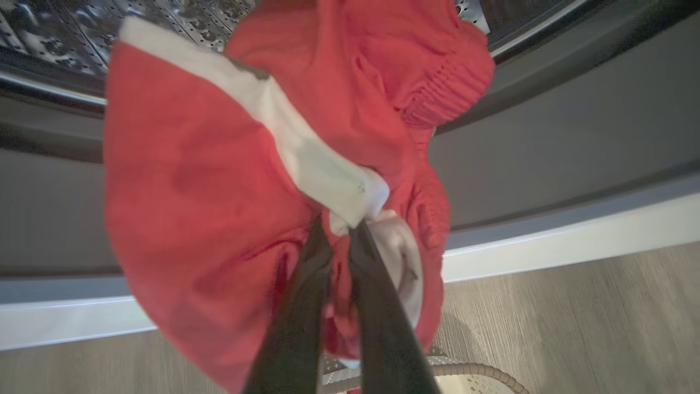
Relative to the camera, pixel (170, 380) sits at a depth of 40 centimetres.
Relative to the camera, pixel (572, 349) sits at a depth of 42 centimetres.
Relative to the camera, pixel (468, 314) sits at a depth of 44 centimetres.
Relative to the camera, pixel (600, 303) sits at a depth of 45 centimetres.
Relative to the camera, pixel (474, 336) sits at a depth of 43 centimetres.
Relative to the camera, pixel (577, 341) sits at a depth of 42 centimetres.
